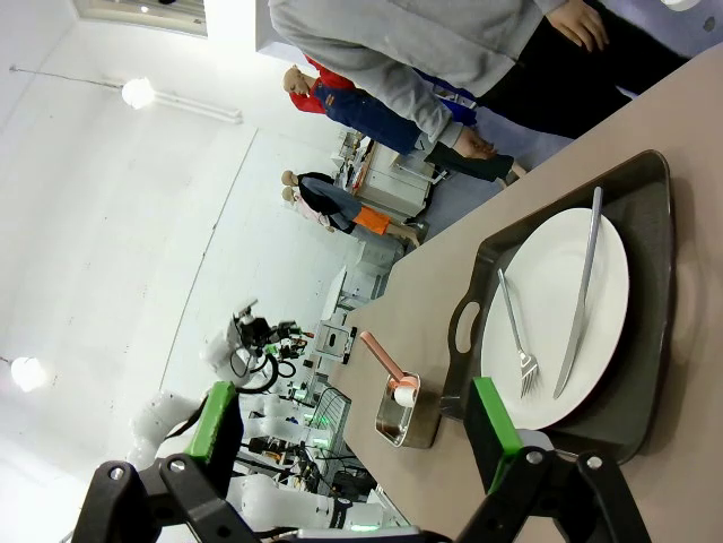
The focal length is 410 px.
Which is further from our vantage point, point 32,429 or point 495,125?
point 32,429

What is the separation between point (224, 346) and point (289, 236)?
4.087 metres

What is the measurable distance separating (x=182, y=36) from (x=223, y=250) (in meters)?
2.582

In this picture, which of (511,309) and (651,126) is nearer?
(651,126)

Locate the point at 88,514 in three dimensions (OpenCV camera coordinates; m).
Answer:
(-0.057, 0.049, 0.063)

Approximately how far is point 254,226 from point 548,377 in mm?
4883

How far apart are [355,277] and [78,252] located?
3588 millimetres

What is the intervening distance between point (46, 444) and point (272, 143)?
4918mm

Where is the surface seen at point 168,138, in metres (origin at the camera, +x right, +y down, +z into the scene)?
(-2.480, -1.791, 4.688)

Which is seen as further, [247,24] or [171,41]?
[171,41]

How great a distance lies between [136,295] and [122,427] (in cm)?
168.2

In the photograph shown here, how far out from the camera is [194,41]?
141.89 inches

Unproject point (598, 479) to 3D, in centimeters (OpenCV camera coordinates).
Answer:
(5.4, 4.6, 7.5)

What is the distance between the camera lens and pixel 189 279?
477.0cm

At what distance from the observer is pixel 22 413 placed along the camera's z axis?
12.144ft

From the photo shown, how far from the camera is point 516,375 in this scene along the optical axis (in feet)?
1.522

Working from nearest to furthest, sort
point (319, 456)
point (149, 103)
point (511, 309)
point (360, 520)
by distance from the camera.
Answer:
point (511, 309) < point (360, 520) < point (319, 456) < point (149, 103)

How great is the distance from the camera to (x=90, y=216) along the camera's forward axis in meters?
4.328

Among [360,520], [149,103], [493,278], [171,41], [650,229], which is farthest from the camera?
[149,103]

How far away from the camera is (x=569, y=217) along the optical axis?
0.440 m

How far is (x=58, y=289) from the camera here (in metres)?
4.135

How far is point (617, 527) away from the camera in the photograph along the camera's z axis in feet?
0.201

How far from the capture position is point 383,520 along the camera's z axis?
0.996 metres
